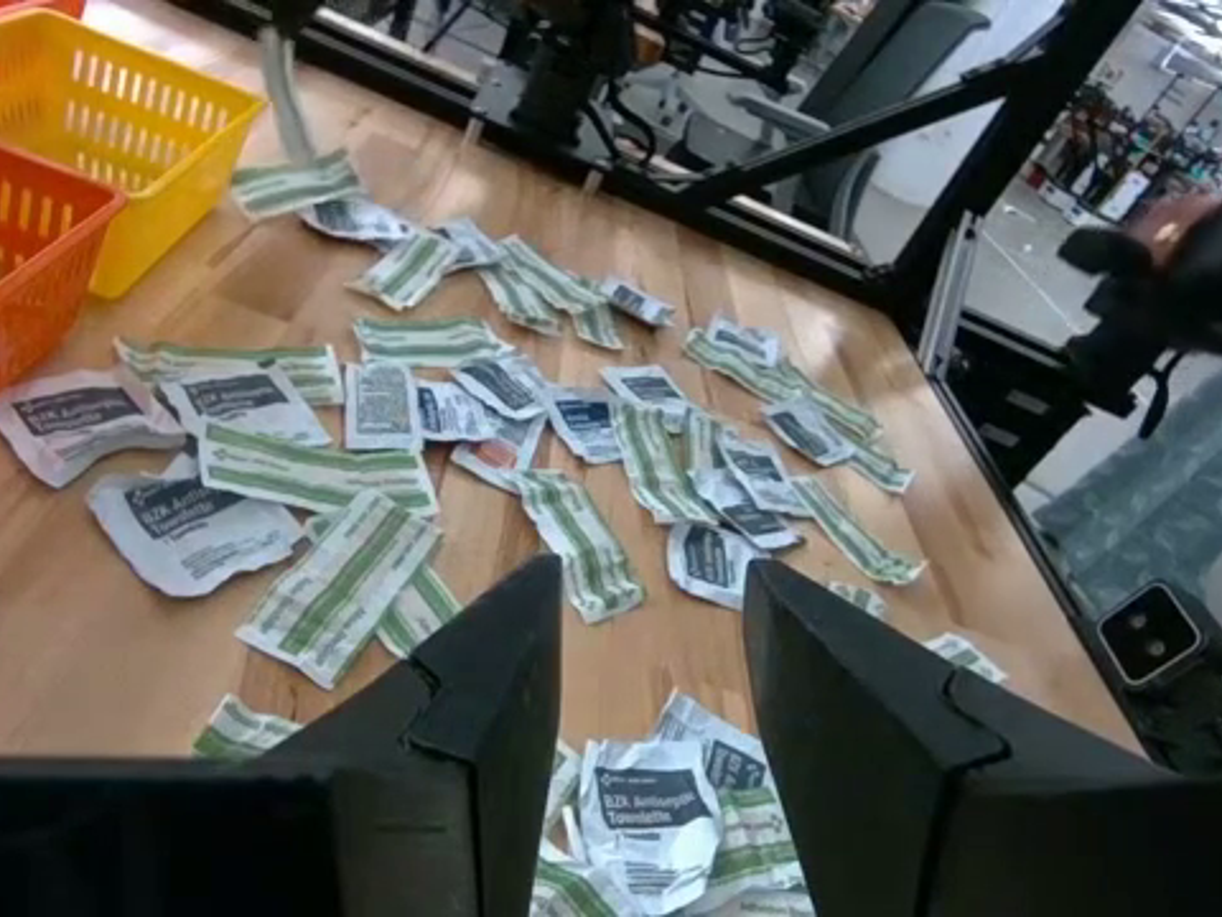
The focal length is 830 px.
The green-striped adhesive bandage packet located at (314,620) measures 3.4 centimetres across.
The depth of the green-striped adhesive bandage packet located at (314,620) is 26.9 centimetres.
